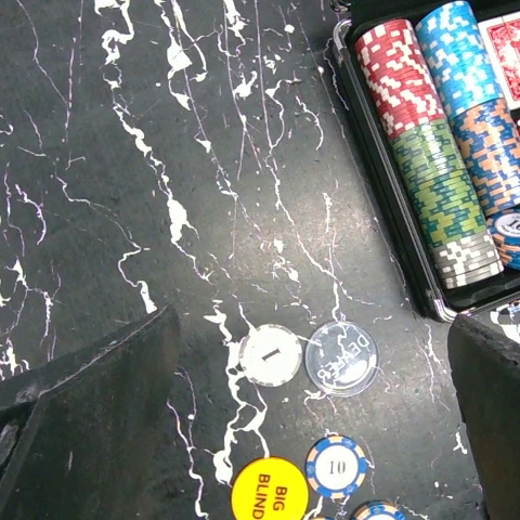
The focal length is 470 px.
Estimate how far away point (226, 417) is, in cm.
30.1
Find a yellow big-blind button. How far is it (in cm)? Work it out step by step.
Location: (269, 493)
Edges: (232, 488), (308, 488)
Size in the image = 308 − 232 = 76 px
True size ≈ 4.8 cm
Distance = focal length × true size ÷ size in the image = 470 × 4.8 ÷ 76 = 29.7 cm
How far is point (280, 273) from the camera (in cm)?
31.3
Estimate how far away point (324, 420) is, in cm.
30.9
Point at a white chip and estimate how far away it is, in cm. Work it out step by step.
Location: (270, 354)
Edges: (239, 355), (302, 355)
Size in the image = 302 − 239 = 63 px
True size ≈ 4.0 cm
Distance = focal length × true size ÷ size in the image = 470 × 4.0 ÷ 63 = 29.8 cm
